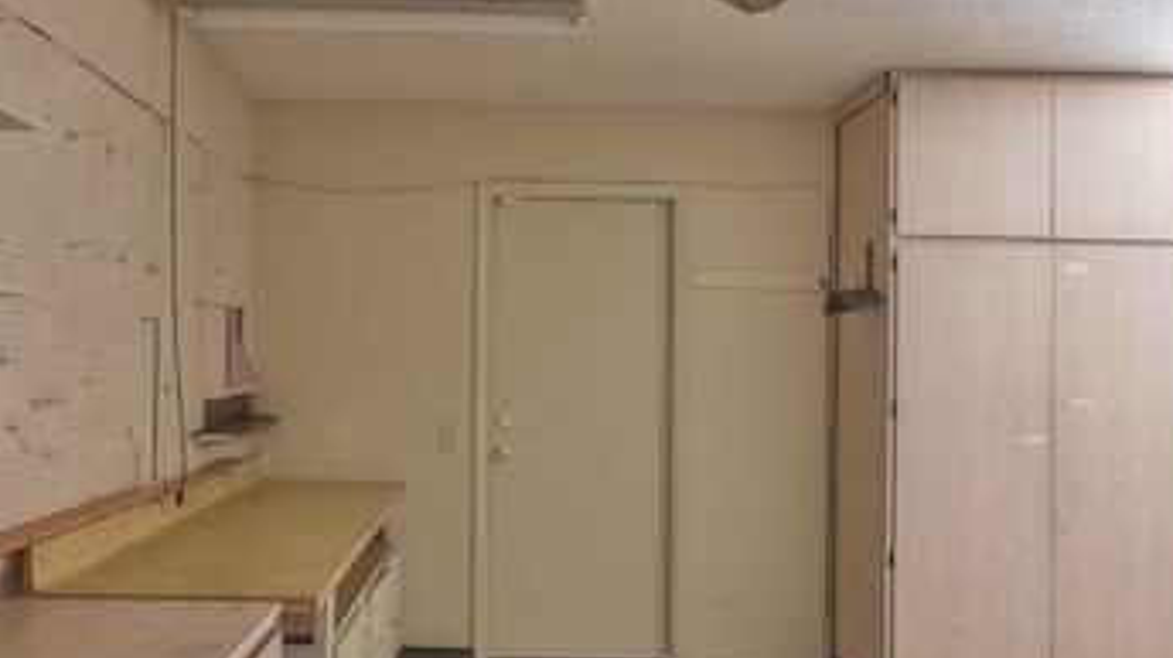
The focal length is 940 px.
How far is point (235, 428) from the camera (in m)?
3.90
